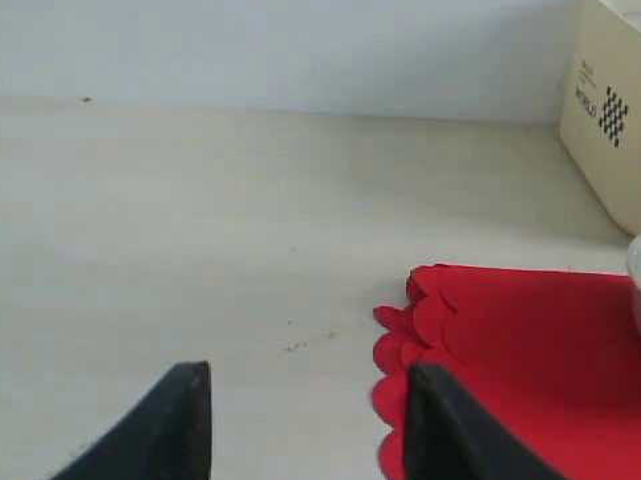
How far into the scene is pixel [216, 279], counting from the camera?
13.0 in

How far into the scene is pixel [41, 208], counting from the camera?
15.1 in

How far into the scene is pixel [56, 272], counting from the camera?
13.1 in

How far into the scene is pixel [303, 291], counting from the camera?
12.9 in

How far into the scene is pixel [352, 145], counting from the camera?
18.7 in

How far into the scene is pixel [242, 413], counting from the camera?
10.2 in

